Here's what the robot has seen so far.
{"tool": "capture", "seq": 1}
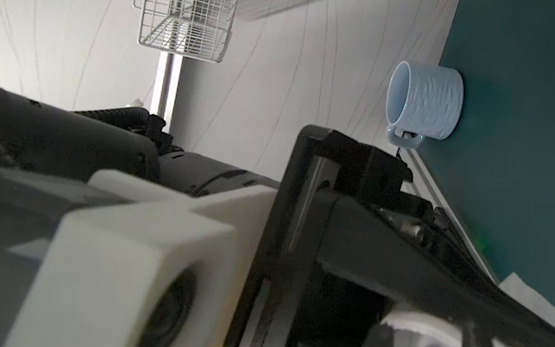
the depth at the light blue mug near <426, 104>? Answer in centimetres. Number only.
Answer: 56.4
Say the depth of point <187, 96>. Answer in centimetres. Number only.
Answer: 72.5
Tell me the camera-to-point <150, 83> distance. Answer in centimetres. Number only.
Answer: 70.8
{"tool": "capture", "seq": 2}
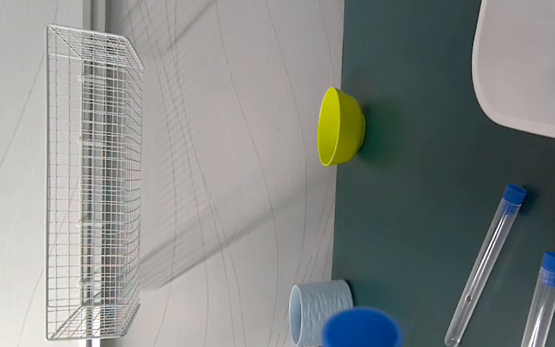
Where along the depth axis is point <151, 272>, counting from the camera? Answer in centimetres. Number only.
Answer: 70.3
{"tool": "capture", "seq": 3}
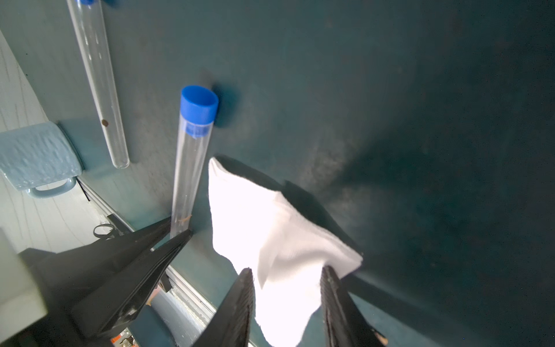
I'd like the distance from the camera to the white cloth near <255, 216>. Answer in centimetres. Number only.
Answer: 10.9
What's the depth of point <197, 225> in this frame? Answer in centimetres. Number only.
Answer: 17.2
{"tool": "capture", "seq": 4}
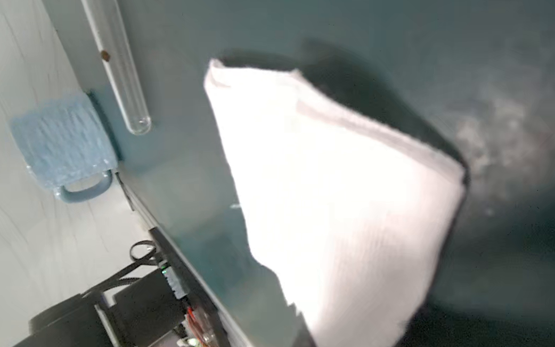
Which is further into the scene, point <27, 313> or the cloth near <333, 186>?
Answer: point <27, 313>
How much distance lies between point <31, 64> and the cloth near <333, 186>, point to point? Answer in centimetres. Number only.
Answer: 61.4
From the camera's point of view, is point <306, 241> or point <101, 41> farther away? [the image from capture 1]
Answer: point <101, 41>
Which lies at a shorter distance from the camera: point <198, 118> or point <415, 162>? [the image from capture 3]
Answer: point <415, 162>
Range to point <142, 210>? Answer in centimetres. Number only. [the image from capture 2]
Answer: 70.6
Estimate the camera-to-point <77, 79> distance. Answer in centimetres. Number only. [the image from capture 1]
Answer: 70.8
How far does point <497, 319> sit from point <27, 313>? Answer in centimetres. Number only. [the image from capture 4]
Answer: 74.3
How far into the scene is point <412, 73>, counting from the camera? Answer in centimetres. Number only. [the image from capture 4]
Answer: 5.9
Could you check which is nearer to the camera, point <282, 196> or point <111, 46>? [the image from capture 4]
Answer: point <282, 196>
